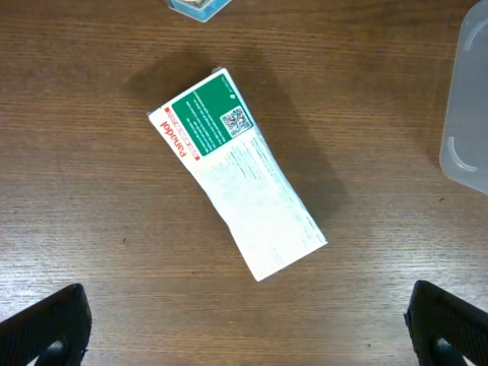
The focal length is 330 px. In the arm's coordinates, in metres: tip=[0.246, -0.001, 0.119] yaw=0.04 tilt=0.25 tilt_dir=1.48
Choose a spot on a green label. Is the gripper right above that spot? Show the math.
Green label: at (208, 115)
Spot straight below the gripper: (244, 205)
Gap right in the image ≈ -0.020 m
Gap up in the image ≈ 0.052 m
Image right, in the arm's axes = (cos(yaw), sin(yaw)) = (cos(0.04), sin(0.04)) = (0.999, 0.040)
Image up, in the arm's axes = (-sin(yaw), cos(yaw)) = (-0.040, 0.999)
Move = gap right × image right + gap up × image up = -0.020 × (0.999, 0.040) + 0.052 × (-0.040, 0.999) = (-0.022, 0.051) m
New position = tip + move = (0.246, -0.001) + (-0.022, 0.051) = (0.224, 0.050) m
Distance to move = √((-0.022)² + 0.051²) = 0.056 m
Lined up (within 0.02 m)? 0.056 ≥ 0.02, so no
